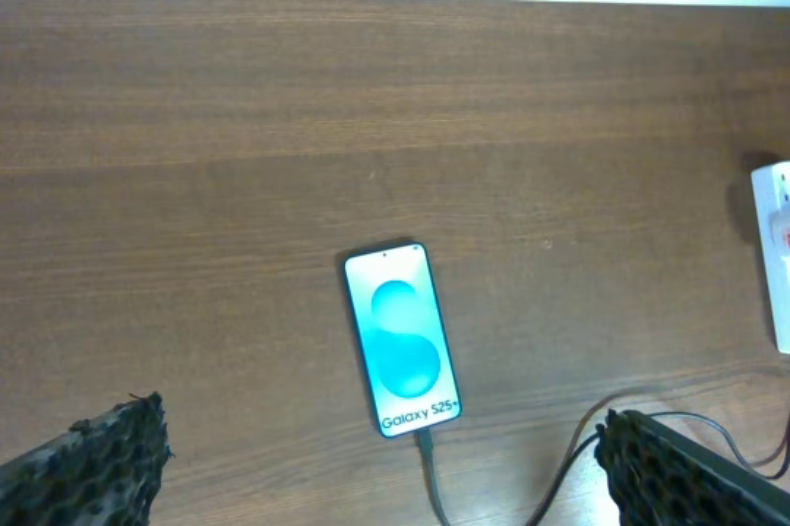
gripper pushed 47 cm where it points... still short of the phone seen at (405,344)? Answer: No
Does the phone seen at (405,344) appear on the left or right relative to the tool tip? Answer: right
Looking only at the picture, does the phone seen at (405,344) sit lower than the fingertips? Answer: No
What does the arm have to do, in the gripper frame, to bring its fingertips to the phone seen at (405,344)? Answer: Right: 1.1 cm, down: 17.0 cm and forward: 26.8 cm
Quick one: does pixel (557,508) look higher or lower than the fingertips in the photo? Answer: Lower
